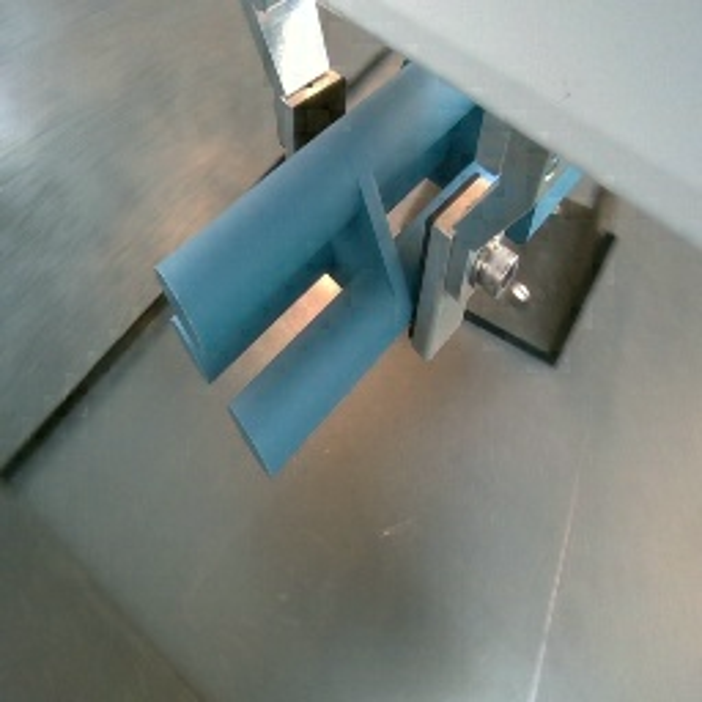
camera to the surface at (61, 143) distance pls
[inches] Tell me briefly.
The camera is 9.5 in from the surface at (61, 143).
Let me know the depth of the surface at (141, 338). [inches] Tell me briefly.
The surface at (141, 338) sits about 10.3 in away.
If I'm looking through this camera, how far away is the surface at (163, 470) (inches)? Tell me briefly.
The surface at (163, 470) sits about 8.7 in away.
